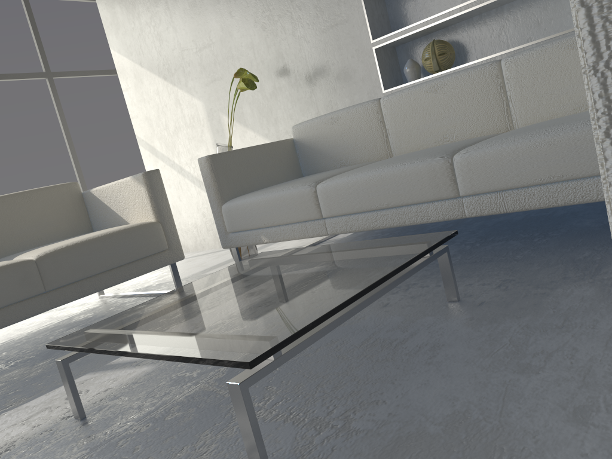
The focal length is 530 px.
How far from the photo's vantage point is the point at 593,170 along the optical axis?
1416mm

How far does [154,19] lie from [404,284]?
2852 millimetres

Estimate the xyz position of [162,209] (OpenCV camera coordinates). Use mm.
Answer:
(-658, -92, 2438)

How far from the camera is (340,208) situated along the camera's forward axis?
1.98 meters

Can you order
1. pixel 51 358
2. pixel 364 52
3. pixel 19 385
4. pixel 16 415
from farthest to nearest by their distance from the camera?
pixel 364 52, pixel 51 358, pixel 19 385, pixel 16 415

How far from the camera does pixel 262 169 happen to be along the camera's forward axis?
8.65ft

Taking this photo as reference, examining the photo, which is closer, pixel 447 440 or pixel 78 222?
pixel 447 440

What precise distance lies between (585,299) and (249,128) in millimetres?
2480

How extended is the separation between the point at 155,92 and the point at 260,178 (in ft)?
5.43

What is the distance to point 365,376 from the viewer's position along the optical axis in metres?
1.10

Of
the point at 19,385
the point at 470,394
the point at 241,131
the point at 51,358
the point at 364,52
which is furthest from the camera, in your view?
the point at 241,131

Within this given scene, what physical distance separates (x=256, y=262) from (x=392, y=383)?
741 millimetres

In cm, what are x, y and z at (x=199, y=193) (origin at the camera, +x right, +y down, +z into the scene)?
(-76, -26, 380)

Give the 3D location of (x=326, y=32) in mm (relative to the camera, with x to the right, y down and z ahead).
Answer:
(109, -1041, 2801)

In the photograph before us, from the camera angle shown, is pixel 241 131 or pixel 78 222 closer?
pixel 78 222

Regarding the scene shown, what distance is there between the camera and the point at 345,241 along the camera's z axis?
277cm

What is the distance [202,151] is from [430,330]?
8.95 feet

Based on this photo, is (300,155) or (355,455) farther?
(300,155)

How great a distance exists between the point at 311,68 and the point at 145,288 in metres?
1.52

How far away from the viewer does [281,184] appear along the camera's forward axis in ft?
7.73

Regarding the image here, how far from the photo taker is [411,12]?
2707 mm

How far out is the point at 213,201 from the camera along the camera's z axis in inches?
96.3

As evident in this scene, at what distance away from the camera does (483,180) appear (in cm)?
161
